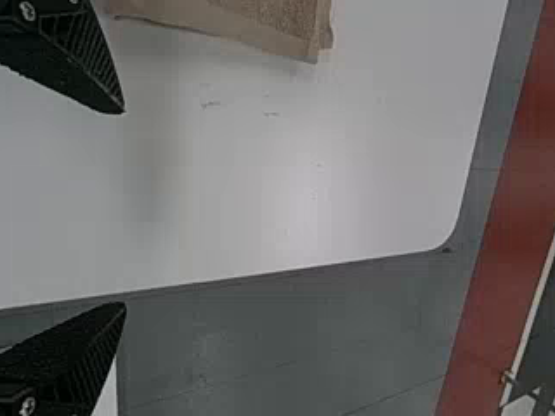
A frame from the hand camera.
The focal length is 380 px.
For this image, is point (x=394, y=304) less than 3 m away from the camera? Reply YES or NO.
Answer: YES
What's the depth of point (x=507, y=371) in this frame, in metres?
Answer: about 2.682 m
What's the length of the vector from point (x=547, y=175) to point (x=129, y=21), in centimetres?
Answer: about 264.0 cm
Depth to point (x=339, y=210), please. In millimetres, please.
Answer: about 357 mm
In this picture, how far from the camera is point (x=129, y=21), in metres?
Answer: about 0.228 m
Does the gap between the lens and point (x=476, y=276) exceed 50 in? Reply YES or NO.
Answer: YES
